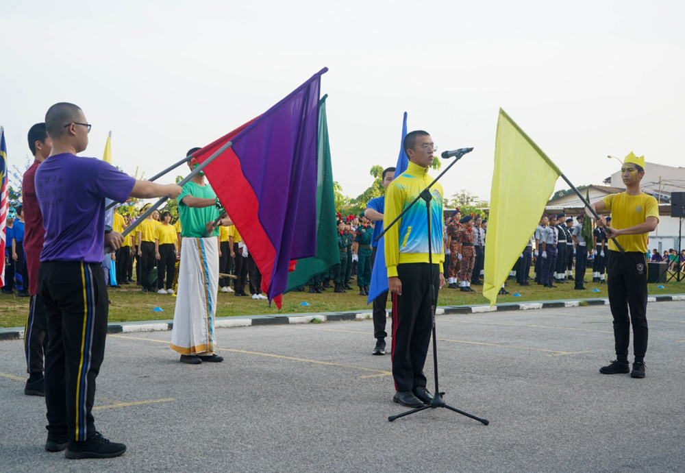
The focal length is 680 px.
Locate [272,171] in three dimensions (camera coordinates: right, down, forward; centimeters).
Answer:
(-64, -59, 616)

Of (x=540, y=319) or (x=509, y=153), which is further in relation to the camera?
(x=540, y=319)

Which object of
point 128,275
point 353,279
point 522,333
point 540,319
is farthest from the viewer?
point 353,279

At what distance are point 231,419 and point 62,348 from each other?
53.4 inches

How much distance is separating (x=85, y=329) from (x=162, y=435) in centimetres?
93

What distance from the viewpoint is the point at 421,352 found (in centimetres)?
570

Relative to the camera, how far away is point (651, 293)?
20734 millimetres

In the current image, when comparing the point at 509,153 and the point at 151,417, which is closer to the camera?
the point at 151,417

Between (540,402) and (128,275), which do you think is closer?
(540,402)

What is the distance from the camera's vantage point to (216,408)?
17.3 feet

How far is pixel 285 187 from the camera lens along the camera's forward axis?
616 cm

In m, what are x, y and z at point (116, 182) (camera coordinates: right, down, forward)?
(-1.34, -0.32, 4.03)

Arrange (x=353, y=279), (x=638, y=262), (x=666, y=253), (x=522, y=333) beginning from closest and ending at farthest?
(x=638, y=262) < (x=522, y=333) < (x=353, y=279) < (x=666, y=253)

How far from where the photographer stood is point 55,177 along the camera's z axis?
4047 mm

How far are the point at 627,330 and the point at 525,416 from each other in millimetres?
2730

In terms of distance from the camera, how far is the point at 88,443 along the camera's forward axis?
403cm

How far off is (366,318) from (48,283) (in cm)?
928

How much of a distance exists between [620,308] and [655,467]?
11.9 ft

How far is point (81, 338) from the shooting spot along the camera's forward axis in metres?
4.08

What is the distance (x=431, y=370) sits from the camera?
718cm

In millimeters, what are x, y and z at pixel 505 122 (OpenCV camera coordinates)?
(1418, -994, 5910)

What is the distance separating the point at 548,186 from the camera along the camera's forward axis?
20.2 ft

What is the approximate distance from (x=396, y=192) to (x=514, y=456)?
2344mm
